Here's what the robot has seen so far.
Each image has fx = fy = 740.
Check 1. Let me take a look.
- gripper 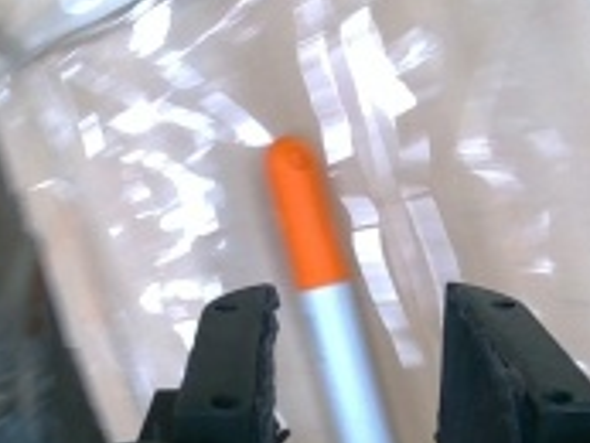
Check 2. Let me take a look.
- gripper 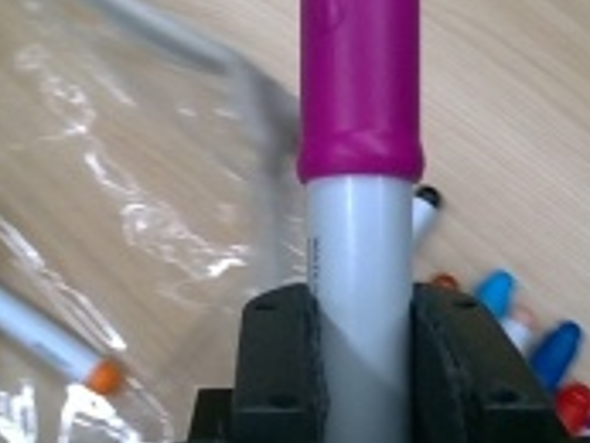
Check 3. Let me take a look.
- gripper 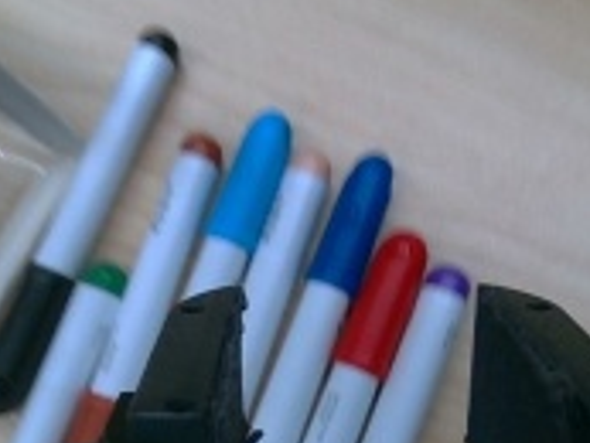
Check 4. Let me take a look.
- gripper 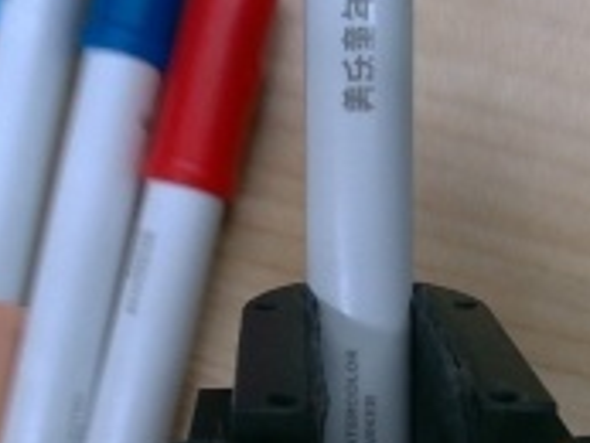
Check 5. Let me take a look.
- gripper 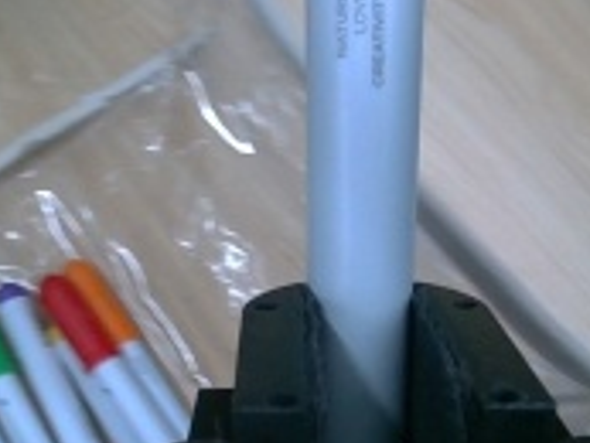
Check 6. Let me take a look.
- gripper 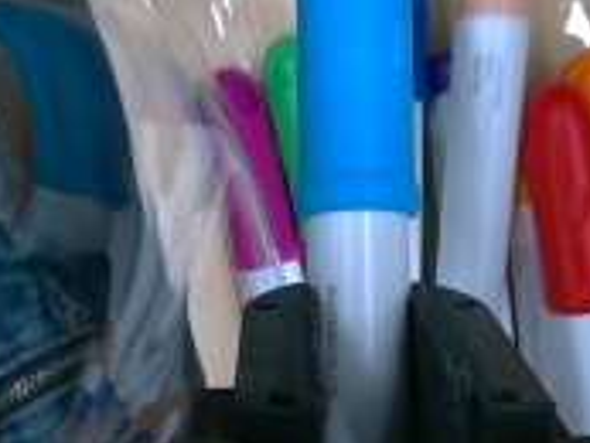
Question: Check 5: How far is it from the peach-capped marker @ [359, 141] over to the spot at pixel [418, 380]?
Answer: 3.3 centimetres

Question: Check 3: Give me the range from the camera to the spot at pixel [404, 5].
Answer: 27.2 centimetres

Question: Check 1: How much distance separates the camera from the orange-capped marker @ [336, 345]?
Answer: 22.4 centimetres

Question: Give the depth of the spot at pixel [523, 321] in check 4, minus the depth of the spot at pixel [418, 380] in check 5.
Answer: 4.0 centimetres

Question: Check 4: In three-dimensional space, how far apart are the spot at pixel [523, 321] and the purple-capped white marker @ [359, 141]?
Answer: 6.7 centimetres

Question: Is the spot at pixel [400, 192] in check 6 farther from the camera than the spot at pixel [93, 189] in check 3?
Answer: nope

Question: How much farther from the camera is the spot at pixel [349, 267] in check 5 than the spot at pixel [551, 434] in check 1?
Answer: 3.5 centimetres

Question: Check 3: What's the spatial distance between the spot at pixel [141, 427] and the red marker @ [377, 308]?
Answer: 15.7 centimetres

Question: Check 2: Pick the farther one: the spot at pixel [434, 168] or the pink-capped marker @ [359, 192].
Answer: the spot at pixel [434, 168]

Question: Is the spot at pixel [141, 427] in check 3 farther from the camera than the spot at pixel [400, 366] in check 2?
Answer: nope

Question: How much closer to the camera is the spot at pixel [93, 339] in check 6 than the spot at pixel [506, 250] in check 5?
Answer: 13.5 centimetres

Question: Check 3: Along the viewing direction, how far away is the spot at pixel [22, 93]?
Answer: 21.5 centimetres

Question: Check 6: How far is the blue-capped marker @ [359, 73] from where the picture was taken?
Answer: 11.0 centimetres

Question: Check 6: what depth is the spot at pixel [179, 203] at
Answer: 19.3 centimetres

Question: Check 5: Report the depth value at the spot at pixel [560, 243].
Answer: 36.7 centimetres

